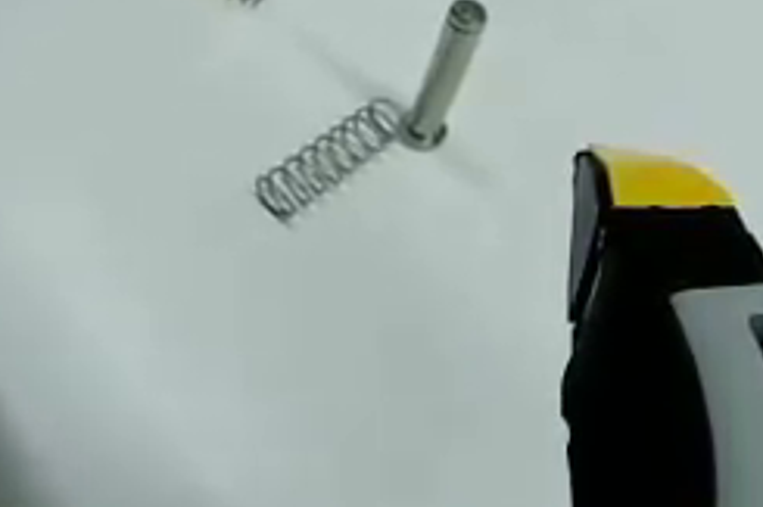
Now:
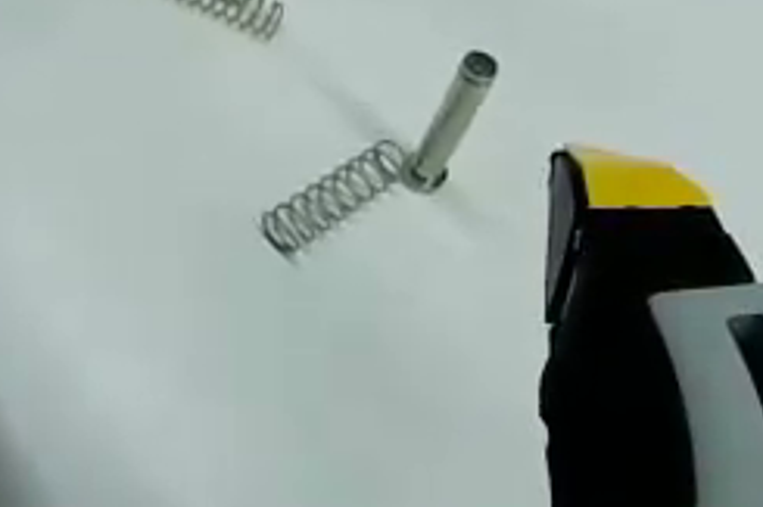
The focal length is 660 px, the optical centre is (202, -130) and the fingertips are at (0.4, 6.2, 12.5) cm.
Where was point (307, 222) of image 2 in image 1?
[303, 185]
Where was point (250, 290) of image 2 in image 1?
[247, 257]
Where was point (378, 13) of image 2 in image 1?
out of view
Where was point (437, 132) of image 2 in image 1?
[432, 86]
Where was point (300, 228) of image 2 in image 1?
[296, 192]
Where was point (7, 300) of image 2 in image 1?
[0, 283]
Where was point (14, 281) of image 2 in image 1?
[5, 264]
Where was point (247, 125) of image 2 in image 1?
[235, 92]
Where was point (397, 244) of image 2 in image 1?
[395, 202]
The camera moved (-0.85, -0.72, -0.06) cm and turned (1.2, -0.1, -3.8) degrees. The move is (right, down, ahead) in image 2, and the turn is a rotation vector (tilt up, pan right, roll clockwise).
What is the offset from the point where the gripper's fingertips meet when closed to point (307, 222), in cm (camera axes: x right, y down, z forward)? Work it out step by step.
Same point in image 1: (303, 185)
Lens distortion: too large to triangulate
Depth ≈ 18.7 cm
Right of the camera ≈ 3.3 cm
Down from the camera ≈ 11.2 cm
From the fingertips = (right, down, depth) - fingertips = (3.3, 11.2, 18.7) - (0.4, 6.2, 12.5) = (2.9, 5.0, 6.2) cm
Is that point where the fingertips would close? no
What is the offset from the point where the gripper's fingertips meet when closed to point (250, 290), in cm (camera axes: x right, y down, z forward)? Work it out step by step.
Same point in image 1: (247, 257)
Lens distortion: too large to triangulate
Depth ≈ 16.5 cm
Right of the camera ≈ 1.4 cm
Down from the camera ≈ 12.3 cm
From the fingertips = (right, down, depth) - fingertips = (1.4, 12.3, 16.5) - (0.4, 6.2, 12.5) = (1.0, 6.1, 4.0) cm
Is that point where the fingertips would close? no
